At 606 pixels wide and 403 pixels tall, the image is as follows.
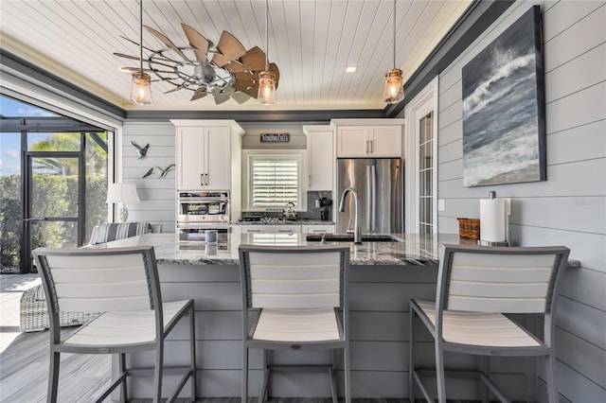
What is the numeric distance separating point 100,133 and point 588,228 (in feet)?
19.8

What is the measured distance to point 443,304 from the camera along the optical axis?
44.0 inches

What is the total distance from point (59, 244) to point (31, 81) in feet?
9.74

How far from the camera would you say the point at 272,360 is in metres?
1.67

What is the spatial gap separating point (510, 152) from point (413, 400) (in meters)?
1.61

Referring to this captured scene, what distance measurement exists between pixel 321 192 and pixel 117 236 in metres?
3.01

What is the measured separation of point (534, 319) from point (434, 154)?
5.73 feet

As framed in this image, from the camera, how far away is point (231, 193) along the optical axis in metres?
3.95

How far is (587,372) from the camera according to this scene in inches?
50.9

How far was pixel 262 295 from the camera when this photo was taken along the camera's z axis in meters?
1.17

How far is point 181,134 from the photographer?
392 centimetres

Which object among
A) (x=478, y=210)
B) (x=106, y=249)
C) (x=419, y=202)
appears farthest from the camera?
(x=419, y=202)

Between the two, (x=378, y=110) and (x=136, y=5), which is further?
(x=378, y=110)

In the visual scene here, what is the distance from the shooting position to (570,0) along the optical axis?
1.35 m

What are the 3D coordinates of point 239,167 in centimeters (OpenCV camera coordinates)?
(-102, -54, 434)

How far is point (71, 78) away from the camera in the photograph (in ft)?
10.7

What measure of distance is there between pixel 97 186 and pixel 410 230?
5.10m

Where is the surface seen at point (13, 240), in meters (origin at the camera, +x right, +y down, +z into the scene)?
(-4.78, 0.65, 4.49)

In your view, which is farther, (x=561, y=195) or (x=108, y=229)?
(x=108, y=229)

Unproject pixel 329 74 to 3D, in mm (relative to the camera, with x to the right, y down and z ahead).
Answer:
(314, -1533, 3268)

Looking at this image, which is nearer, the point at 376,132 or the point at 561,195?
the point at 561,195

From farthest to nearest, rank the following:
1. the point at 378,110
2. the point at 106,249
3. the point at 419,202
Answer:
the point at 378,110 > the point at 419,202 > the point at 106,249

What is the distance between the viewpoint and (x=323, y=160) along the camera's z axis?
4148 mm
